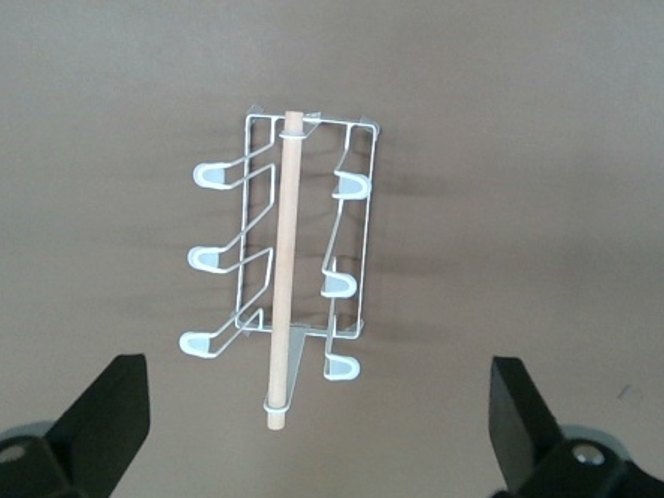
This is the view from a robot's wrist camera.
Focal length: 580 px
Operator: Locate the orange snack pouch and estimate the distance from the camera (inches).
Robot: Not in frame
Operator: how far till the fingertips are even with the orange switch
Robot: No orange switch in this image
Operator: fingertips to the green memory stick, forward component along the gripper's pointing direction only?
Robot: Can't see any green memory stick
